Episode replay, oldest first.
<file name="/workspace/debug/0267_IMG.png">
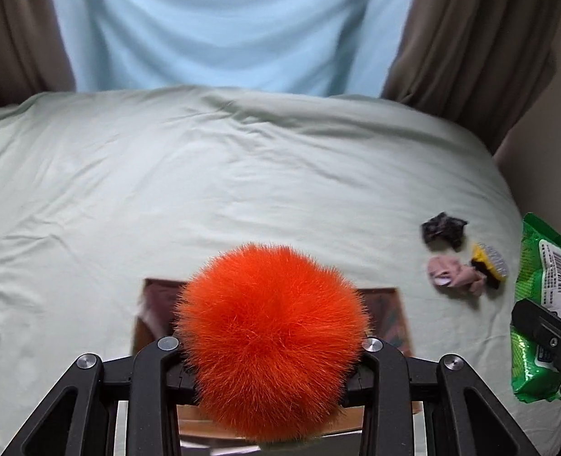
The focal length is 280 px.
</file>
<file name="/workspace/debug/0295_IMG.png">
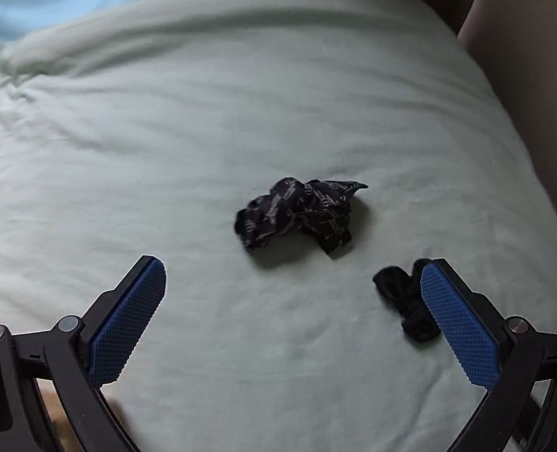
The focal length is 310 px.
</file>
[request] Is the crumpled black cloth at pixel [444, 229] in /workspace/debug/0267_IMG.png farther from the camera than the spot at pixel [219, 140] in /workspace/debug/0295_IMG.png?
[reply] yes
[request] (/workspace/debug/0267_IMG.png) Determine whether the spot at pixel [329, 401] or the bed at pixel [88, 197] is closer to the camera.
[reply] spot at pixel [329, 401]
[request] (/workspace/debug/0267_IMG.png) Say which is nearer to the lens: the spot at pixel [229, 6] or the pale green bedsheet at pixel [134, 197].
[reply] pale green bedsheet at pixel [134, 197]
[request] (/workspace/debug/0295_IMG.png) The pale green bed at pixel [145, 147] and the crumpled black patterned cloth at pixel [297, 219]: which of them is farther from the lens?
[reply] pale green bed
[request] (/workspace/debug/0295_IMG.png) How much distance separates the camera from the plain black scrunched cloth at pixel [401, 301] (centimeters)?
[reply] 27.0
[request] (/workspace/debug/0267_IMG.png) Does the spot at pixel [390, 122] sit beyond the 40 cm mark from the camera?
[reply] yes
